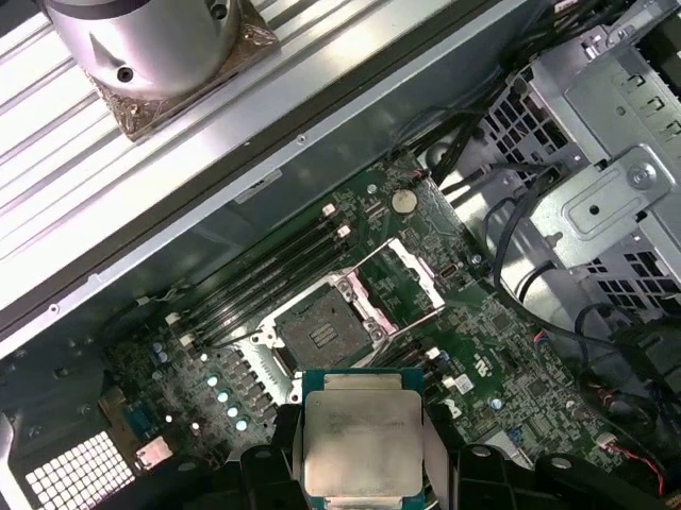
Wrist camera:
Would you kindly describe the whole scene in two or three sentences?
A dark gripper at the bottom of the view holds a processor with a silver metal top above an open computer case. Inside the case is a green circuit board with an open processor socket, a row of long slots and a round coin-shaped battery, with black cables to the right. A ridged metal surface with a silver cylindrical object on it fills the upper left.
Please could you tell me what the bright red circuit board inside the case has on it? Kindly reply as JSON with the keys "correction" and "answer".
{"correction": "The circuit board is green, not bright red.", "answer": "It has a square socket in a metal frame, long dark slots and a round coin-shaped battery."}
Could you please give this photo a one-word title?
Electronics
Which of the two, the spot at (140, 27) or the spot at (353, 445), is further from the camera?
spot at (140, 27)
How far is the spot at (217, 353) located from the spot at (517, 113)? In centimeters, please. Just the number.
28.8
